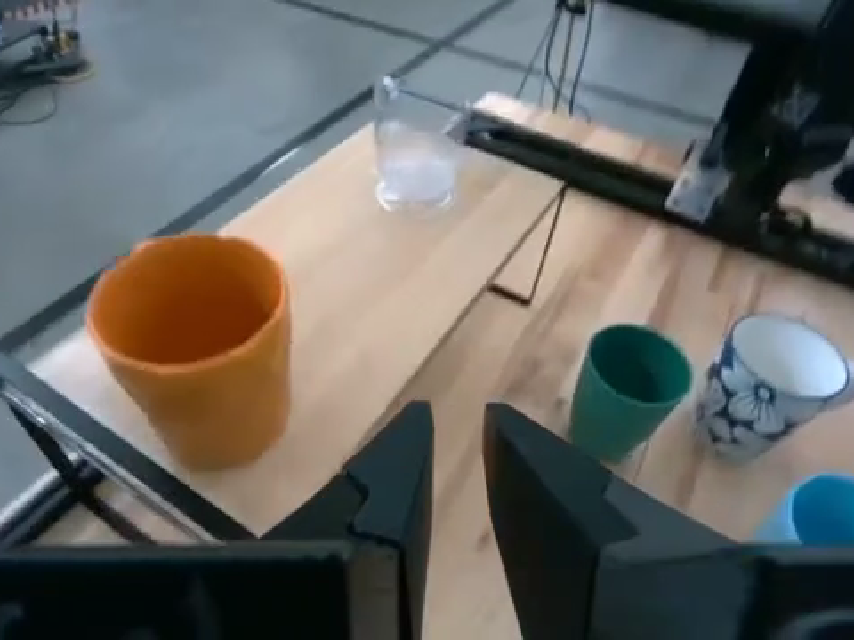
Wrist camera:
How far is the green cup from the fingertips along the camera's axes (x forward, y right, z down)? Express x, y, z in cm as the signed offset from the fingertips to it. (36.6, 18.1, 2.2)
